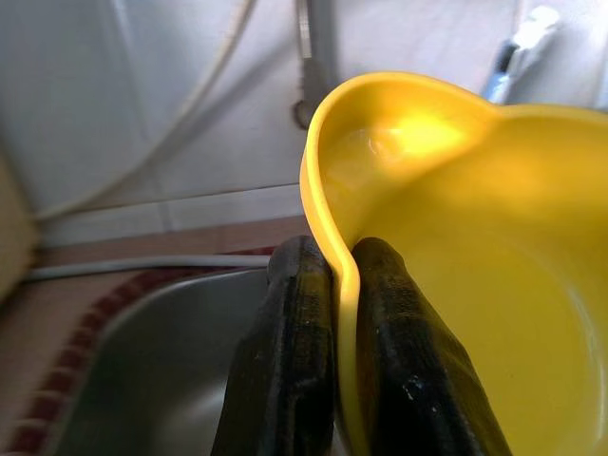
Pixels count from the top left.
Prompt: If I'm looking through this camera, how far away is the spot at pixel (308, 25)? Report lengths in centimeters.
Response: 32 cm.

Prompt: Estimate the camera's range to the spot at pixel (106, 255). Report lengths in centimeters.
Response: 36 cm.

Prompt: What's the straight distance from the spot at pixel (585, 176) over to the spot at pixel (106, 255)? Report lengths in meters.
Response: 0.37 m.

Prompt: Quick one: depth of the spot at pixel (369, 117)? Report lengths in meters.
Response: 0.11 m.

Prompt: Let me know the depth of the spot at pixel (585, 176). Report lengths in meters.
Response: 0.11 m.

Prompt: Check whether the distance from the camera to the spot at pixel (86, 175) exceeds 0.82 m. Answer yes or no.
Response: No.

